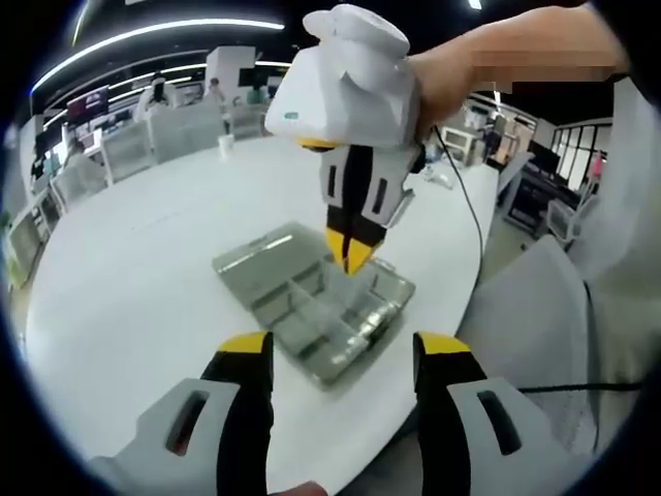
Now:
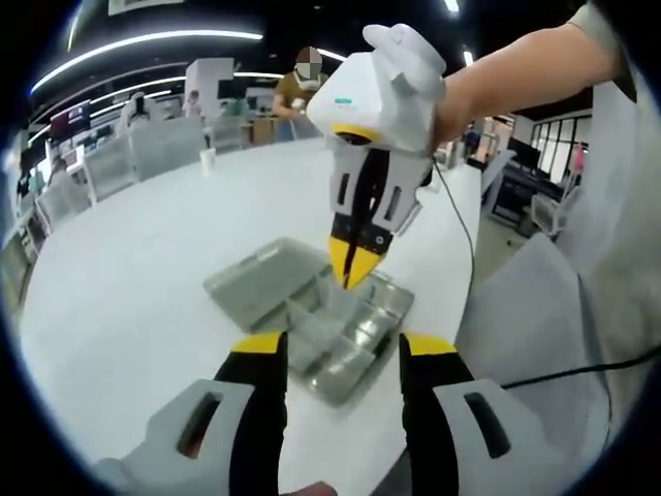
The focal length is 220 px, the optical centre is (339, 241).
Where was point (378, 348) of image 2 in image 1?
[373, 335]
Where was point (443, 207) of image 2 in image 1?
[457, 203]
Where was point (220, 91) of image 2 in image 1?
[241, 79]
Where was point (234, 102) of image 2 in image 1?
[255, 91]
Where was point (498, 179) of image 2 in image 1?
[515, 181]
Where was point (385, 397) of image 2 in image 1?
[377, 384]
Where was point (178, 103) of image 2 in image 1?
[198, 90]
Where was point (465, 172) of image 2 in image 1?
[482, 171]
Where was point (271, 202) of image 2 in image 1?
[284, 188]
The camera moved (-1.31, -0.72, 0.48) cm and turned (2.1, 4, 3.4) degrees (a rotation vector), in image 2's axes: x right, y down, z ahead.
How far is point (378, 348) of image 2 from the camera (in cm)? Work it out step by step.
In image 1: (373, 335)
Lens distortion: too large to triangulate
Depth by eye ≈ 20.3 cm
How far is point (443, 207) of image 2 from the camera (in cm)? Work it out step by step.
In image 1: (457, 203)
Lens distortion: too large to triangulate
Depth by eye ≈ 63.1 cm
